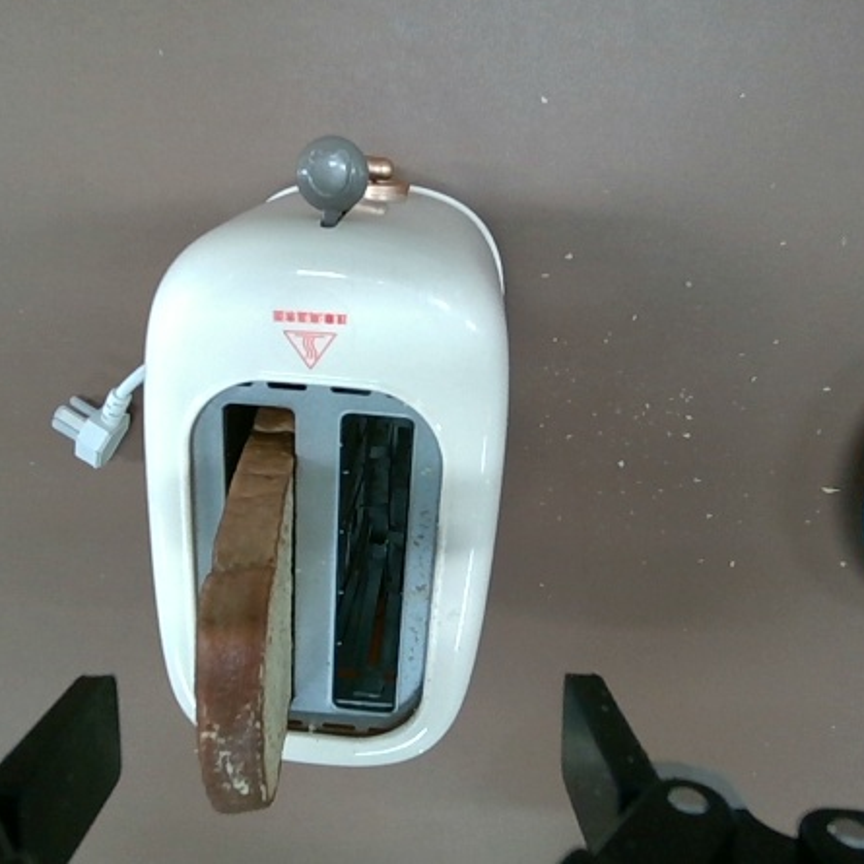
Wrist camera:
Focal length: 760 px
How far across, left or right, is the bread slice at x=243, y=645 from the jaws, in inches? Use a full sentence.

Centering the tool tip on the bread slice at x=243, y=645 calls for a sideways translation of 1.2 in to the left.

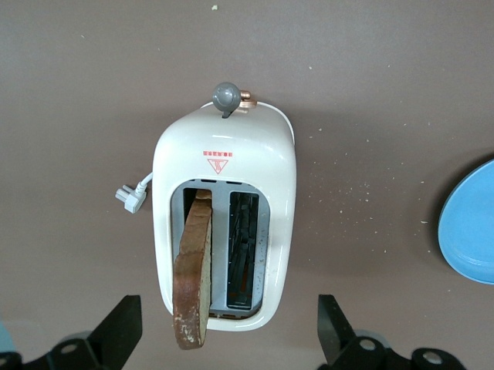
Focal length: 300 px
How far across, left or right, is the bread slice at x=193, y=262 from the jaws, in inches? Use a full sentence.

Centering the tool tip on the bread slice at x=193, y=262 calls for a sideways translation of 1.2 in to the left.

